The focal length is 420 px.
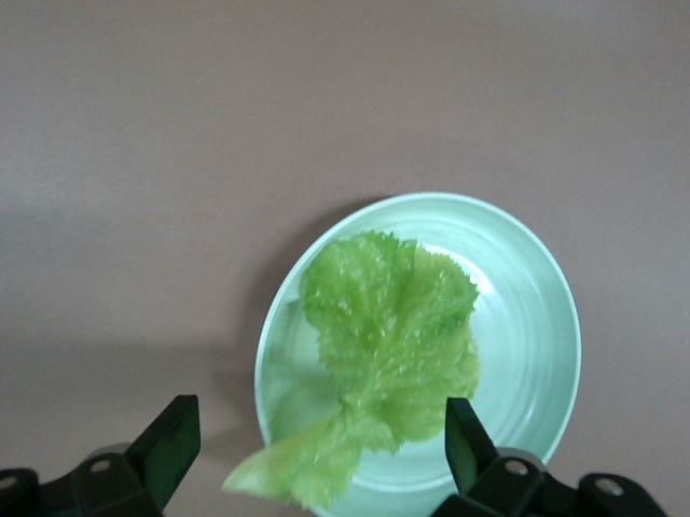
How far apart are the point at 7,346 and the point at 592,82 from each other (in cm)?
37.7

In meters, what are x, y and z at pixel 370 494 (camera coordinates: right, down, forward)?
(0.013, 0.134, 0.240)

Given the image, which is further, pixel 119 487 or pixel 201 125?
pixel 201 125

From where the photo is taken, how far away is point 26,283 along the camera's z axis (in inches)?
8.03

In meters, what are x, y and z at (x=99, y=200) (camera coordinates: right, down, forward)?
(-0.126, -0.032, 0.210)

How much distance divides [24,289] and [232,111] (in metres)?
0.137

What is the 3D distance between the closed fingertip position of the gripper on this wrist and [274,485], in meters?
0.067

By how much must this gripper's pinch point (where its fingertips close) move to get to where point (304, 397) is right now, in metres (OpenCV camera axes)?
(-0.014, 0.013, 0.067)

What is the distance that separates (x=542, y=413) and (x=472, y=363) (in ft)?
0.197

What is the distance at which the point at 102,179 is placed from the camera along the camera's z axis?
0.210m

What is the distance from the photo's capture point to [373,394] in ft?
0.763

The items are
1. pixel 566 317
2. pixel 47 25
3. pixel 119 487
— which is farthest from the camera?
pixel 566 317

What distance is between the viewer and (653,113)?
29.3cm

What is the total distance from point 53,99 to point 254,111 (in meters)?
0.097

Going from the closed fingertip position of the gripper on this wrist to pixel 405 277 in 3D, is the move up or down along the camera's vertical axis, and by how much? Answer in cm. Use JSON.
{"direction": "up", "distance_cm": 5.4}

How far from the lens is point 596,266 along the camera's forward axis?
287mm

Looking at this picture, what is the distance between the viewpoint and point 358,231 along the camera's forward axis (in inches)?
8.95

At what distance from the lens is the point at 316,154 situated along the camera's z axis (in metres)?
0.237

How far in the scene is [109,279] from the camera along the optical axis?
213 millimetres

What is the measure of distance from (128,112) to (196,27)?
5.7cm

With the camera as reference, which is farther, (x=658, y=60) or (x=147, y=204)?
(x=658, y=60)

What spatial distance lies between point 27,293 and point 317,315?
144 millimetres

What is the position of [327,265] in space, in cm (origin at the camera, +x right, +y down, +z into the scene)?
(-1.1, 0.1, 22.1)

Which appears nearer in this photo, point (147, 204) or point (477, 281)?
point (147, 204)

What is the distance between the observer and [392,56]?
24.5 cm

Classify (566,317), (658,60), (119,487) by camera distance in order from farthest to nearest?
(658,60), (566,317), (119,487)

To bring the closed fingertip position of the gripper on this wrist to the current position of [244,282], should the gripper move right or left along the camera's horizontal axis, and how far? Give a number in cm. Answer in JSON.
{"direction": "left", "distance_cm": 4.7}
